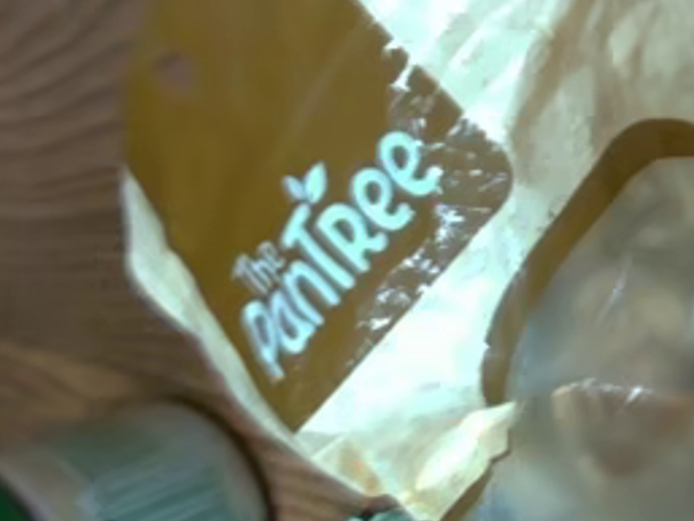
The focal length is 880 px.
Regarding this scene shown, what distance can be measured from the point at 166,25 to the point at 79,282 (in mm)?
147

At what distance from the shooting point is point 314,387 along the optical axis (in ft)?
0.488

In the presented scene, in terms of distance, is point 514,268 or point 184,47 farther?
point 184,47

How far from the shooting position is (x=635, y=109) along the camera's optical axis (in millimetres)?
120

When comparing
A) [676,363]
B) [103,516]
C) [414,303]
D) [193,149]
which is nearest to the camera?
[676,363]

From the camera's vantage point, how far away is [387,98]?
0.406ft

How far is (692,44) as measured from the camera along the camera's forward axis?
125 millimetres

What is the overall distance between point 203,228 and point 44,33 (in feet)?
0.484

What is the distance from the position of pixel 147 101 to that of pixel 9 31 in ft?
0.489

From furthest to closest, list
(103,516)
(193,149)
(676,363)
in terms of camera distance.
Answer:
(103,516), (193,149), (676,363)

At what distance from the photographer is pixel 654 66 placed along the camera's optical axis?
122 millimetres

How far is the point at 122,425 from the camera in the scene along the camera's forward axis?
0.239 m

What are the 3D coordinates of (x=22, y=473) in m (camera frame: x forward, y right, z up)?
(0.207, -0.070, -0.048)

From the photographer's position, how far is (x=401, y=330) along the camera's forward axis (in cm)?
13.4

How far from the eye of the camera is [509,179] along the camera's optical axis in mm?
118

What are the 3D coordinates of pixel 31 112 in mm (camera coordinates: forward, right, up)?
(285, -90, 43)

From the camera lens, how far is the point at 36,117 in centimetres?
28.4

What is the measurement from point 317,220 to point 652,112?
0.171ft

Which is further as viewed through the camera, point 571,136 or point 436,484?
point 436,484

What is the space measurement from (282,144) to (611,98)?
49 millimetres

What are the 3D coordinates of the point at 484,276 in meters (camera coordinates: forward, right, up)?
(0.123, 0.020, -0.002)

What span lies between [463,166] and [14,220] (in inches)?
8.35
